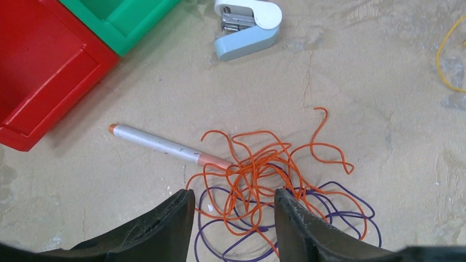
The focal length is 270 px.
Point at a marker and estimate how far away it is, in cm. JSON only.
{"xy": [122, 131], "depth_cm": 25.1}
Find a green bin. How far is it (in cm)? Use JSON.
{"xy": [120, 19], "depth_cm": 22.4}
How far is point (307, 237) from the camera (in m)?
0.080
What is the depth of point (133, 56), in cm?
26.7
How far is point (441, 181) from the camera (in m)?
0.259
